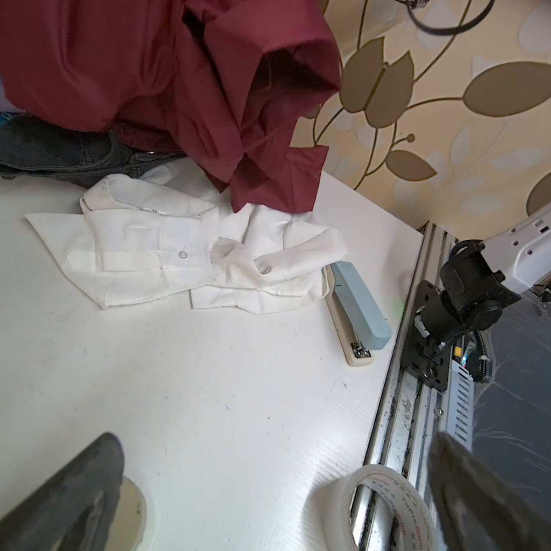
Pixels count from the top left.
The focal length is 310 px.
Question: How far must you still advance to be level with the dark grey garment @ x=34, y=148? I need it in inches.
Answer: 13 in

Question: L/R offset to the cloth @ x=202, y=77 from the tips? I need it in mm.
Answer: 69 mm left

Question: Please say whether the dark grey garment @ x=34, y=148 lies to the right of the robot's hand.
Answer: no

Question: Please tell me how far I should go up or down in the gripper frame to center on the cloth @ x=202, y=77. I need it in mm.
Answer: 113 mm up

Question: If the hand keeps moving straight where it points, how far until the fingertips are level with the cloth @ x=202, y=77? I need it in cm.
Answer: 29 cm

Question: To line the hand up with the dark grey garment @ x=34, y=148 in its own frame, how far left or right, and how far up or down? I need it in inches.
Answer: 11 in left, then 2 in up

